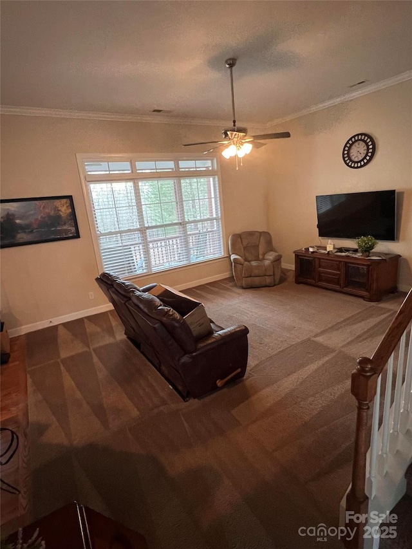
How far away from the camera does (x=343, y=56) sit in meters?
3.03

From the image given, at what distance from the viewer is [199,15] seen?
83.1 inches

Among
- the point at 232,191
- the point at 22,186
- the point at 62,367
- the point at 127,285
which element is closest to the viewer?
the point at 127,285

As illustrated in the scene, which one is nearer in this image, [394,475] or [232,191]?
[394,475]

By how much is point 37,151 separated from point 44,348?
2692mm

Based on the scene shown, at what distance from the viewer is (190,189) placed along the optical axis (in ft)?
17.3

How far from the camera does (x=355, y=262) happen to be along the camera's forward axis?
4.27m

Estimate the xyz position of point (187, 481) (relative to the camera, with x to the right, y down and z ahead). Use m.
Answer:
(-0.12, 1.32, 1.78)

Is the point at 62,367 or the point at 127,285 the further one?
the point at 62,367

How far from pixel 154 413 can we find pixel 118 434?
0.32 m

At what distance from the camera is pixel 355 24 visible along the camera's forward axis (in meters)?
2.42

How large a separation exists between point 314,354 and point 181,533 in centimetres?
205

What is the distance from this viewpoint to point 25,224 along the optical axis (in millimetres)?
3922

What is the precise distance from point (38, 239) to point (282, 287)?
4.06m

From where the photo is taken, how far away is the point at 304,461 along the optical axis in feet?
6.06

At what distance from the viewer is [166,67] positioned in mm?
2889

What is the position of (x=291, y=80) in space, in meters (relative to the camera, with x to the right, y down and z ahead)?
(1.09, -2.49, 3.57)

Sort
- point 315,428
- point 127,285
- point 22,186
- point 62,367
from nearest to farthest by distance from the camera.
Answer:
point 315,428, point 127,285, point 62,367, point 22,186

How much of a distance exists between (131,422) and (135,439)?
19 centimetres

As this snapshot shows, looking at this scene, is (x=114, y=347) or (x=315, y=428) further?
(x=114, y=347)

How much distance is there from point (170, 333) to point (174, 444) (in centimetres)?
81

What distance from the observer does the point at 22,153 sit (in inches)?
149

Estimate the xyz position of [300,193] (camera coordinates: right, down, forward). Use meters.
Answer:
(1.88, -1.62, 5.57)
